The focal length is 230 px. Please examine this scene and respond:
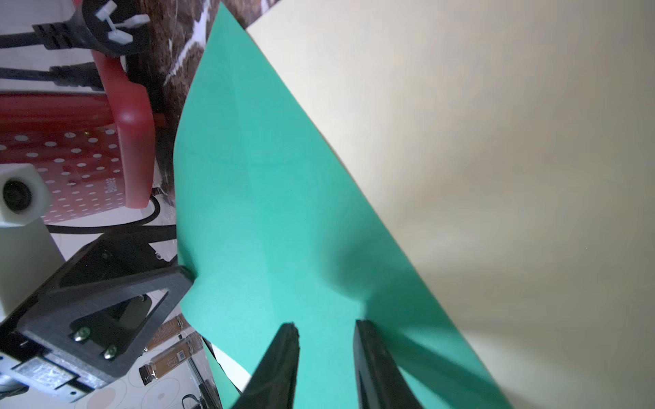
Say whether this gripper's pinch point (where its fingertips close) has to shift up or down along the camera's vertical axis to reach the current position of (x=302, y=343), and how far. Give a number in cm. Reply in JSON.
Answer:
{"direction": "down", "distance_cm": 1.9}

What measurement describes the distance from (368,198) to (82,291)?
0.147 metres

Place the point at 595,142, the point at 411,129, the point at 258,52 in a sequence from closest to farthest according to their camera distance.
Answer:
1. the point at 595,142
2. the point at 411,129
3. the point at 258,52

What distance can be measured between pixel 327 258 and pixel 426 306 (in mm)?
40

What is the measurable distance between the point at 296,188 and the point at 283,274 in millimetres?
46

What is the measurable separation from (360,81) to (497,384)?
91 millimetres

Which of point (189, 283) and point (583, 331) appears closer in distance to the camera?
point (583, 331)

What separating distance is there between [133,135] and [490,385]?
0.277 meters

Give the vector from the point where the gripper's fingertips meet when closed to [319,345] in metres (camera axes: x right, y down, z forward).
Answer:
(-0.003, 0.016, 0.019)

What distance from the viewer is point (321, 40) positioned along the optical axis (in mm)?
76

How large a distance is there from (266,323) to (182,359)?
2.112ft

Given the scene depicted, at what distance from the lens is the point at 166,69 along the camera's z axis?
18.7 centimetres

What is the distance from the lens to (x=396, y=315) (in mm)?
80

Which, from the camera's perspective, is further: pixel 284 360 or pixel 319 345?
pixel 319 345

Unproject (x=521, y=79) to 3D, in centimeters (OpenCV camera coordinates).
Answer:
(3.9, -2.3, 4.6)

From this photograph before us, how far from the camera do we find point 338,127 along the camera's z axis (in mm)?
80

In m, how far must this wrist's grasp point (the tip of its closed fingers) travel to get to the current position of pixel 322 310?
0.012

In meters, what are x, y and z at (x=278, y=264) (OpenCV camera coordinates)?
(-0.024, 0.030, 0.119)

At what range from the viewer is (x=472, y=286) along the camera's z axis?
0.206ft

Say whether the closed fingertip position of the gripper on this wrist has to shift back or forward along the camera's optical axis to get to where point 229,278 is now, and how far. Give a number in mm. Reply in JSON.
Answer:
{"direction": "forward", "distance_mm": 55}

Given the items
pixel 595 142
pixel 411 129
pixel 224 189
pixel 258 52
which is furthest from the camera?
pixel 224 189

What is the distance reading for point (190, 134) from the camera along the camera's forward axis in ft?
0.485

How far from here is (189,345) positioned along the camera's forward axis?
1.965 ft

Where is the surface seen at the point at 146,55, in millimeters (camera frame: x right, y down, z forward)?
(-167, -129, 214)

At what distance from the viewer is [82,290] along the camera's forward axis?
115 mm

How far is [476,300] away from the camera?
0.063 metres

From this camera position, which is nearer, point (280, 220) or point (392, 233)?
point (392, 233)
